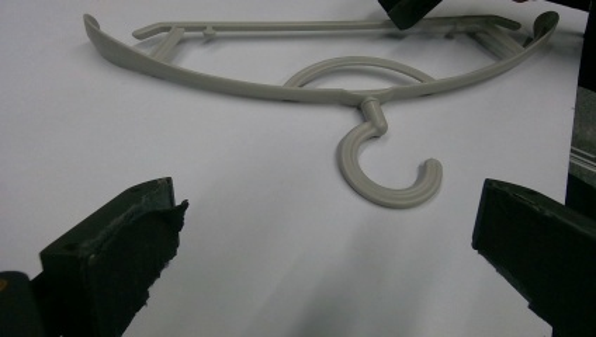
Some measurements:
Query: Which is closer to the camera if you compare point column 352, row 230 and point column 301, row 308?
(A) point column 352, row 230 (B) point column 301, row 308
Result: B
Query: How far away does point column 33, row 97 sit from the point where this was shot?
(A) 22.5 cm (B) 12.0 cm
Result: A
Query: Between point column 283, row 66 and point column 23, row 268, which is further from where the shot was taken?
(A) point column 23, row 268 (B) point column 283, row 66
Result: B
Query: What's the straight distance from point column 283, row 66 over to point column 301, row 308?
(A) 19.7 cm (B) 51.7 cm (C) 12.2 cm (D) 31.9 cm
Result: A
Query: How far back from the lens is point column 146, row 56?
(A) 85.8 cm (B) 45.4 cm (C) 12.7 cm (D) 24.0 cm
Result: D
